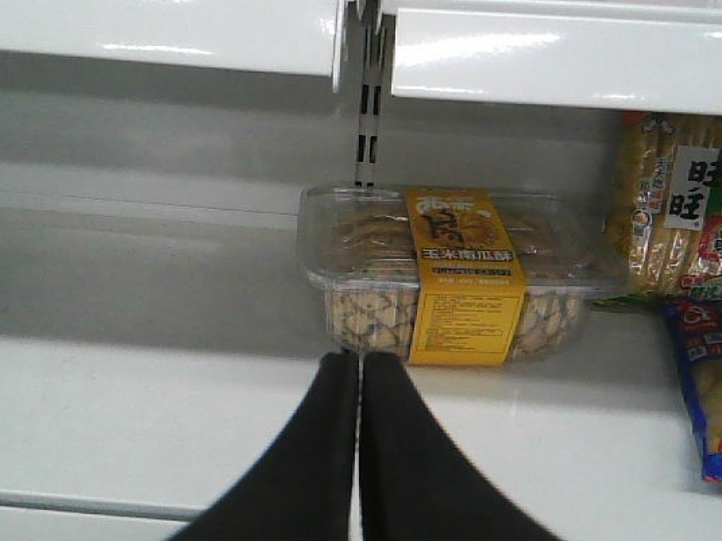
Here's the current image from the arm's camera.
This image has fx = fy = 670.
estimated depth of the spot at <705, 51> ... 8.5 in
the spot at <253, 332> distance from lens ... 21.6 in
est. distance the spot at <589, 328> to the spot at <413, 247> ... 7.4 in
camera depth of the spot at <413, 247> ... 19.4 in
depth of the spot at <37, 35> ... 9.6 in
